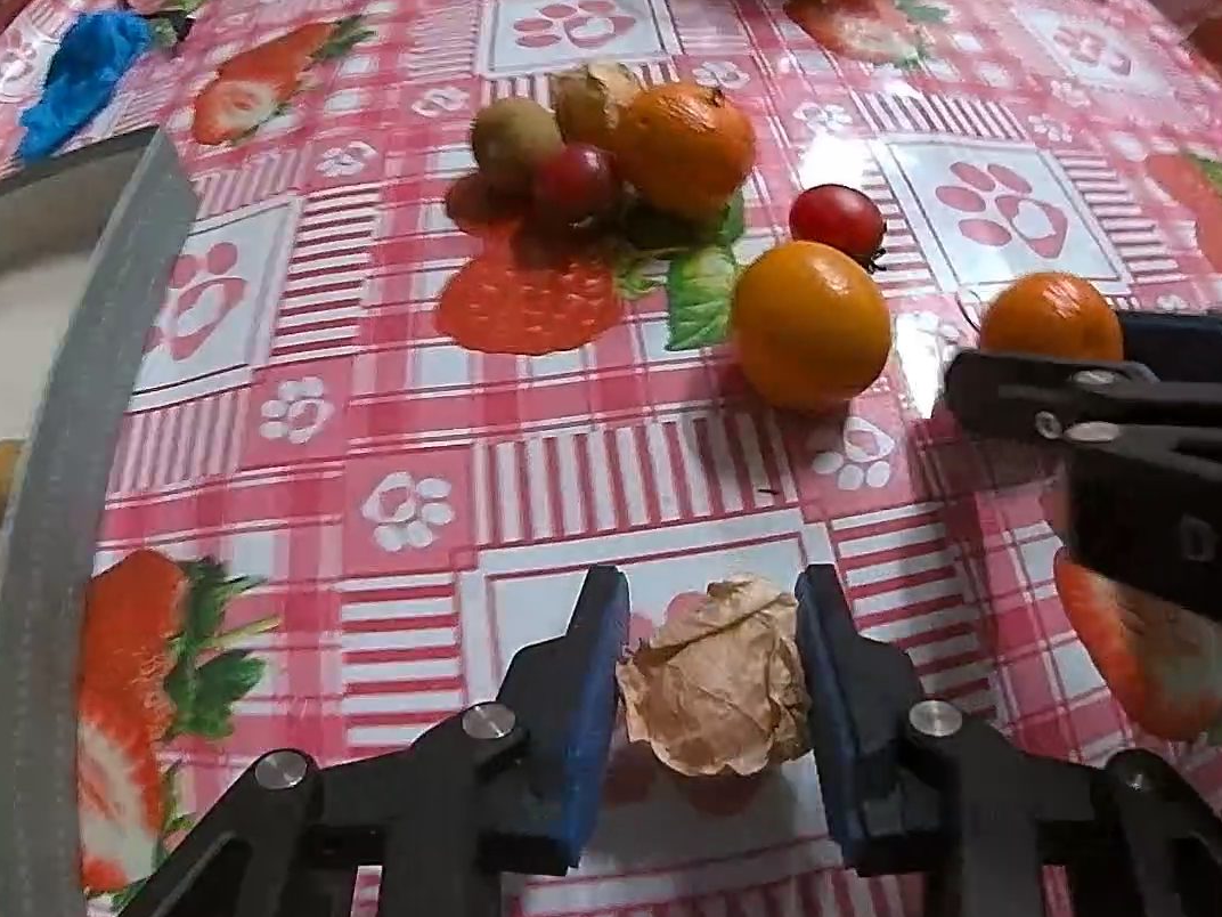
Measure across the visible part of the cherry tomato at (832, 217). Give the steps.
True span ~ 2.5 cm
Edge pixels: (794, 200), (885, 240)
Span in the image = sqrt((885 - 794)**2 + (240 - 200)**2) = 99 px
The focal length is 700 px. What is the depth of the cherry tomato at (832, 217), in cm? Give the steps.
Depth = focal length * true span / span in the image = 700 * 2.5 / 99 = 17.7 cm
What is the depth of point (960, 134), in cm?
22.0
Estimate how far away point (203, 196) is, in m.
0.185
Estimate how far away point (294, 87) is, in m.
0.217
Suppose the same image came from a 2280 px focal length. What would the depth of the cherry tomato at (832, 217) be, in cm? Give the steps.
Depth = focal length * true span / span in the image = 2280 * 2.5 / 99 = 57.6 cm
